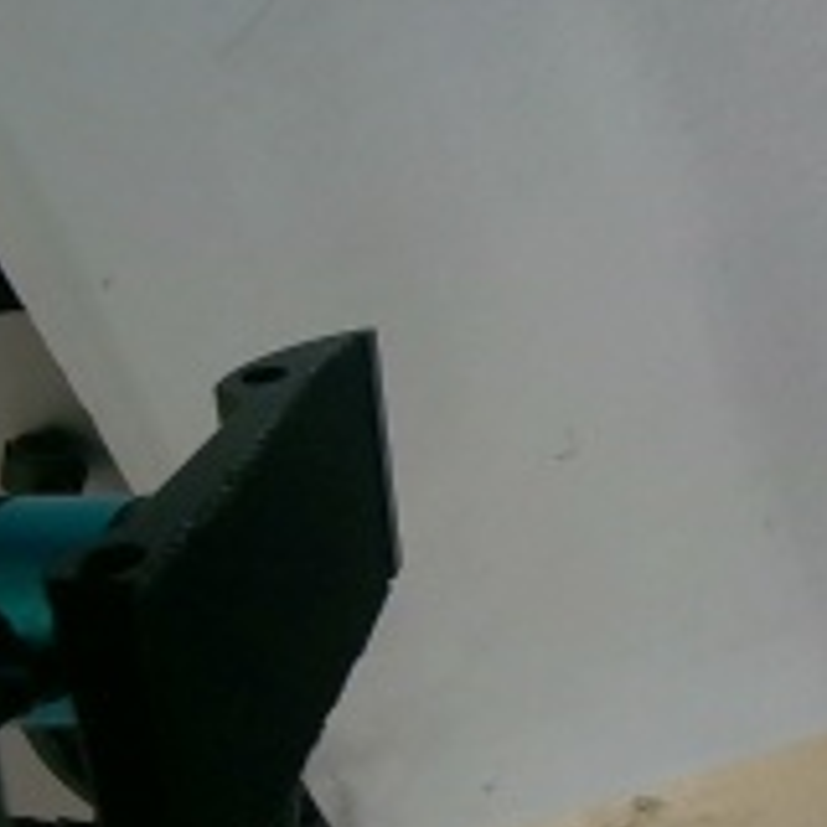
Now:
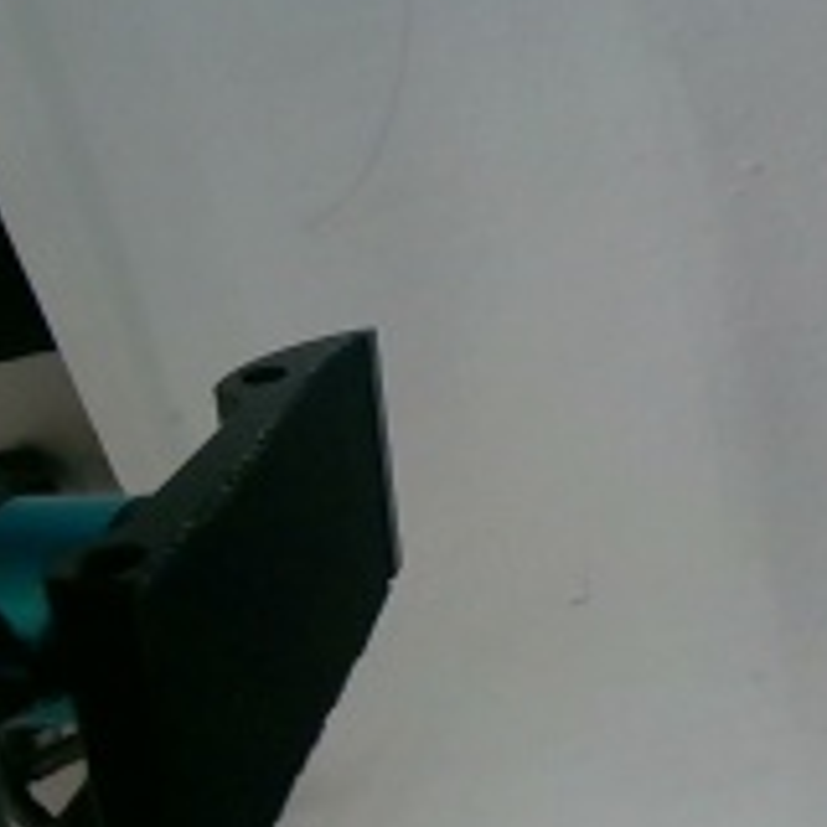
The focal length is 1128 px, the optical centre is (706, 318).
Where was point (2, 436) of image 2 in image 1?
[19, 420]
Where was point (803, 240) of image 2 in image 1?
[769, 23]
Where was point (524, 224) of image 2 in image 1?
[457, 31]
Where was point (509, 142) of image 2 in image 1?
out of view
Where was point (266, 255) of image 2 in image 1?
[178, 92]
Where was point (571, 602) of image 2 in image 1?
[556, 456]
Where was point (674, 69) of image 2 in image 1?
out of view
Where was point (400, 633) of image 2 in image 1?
hidden
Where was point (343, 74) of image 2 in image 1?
out of view
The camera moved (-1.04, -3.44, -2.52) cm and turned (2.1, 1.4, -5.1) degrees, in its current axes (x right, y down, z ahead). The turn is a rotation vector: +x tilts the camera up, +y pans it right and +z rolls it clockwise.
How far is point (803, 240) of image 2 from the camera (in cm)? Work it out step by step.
Same point in image 1: (769, 23)
Lens distortion: small
With the camera's turn undone = (769, 23) rotated by (-2.1, -1.4, 5.1) degrees = (765, 73)
Shift in y = 73 − 240 = -167 px
Pixels from centre = 73 − 318 = -245 px
Depth = (focal length × move down − pixels from centre × move ahead) ÷ shift = (1128 × (-3.44) − (-245) × (-2.52)) ÷ (-167) = (-3880.32 − 617.4) ÷ (-167) = -4497.72 ÷ (-167) = 26.9 cm
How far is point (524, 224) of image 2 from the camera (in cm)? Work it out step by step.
Same point in image 1: (457, 31)
Lens distortion: small
With the camera's turn undone = (457, 31) rotated by (-2.1, -1.4, 5.1) degrees = (455, 51)
Shift in y = 51 − 224 = -173 px
Pixels from centre = 51 − 318 = -267 px
Depth = (focal length × move down − pixels from centre × move ahead) ÷ shift = (1128 × (-3.44) − (-267) × (-2.52)) ÷ (-173) = (-3880.32 − 672.84) ÷ (-173) = -4553.16 ÷ (-173) = 26.3 cm
